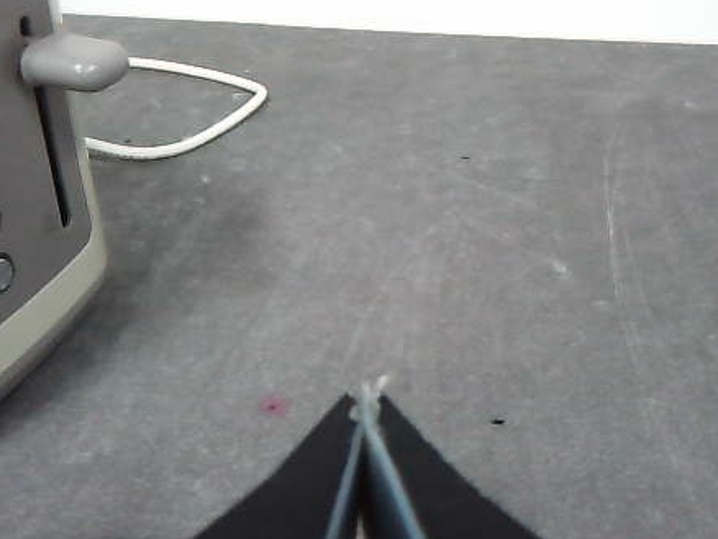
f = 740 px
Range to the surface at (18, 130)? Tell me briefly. 25.1 centimetres.
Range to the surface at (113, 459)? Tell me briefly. 26.8 centimetres.
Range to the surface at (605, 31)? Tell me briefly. 70.0 centimetres.
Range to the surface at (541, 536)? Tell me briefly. 24.7 centimetres.
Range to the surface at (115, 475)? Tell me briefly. 26.2 centimetres.
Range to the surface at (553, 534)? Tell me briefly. 24.7 centimetres.
